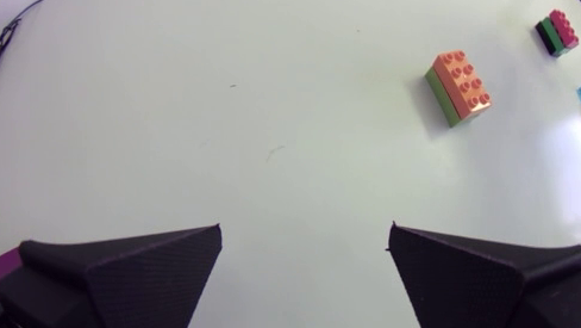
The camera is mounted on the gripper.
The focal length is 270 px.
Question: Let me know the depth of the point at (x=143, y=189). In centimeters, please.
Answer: 22.9 cm.

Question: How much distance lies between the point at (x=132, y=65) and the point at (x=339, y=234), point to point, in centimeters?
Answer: 28.8 cm.

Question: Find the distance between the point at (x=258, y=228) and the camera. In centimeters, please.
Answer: 21.9 cm.

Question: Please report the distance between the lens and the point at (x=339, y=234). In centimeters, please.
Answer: 21.6 cm.

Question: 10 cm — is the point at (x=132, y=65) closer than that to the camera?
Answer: Nope.

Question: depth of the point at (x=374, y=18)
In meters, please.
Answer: 0.267 m.

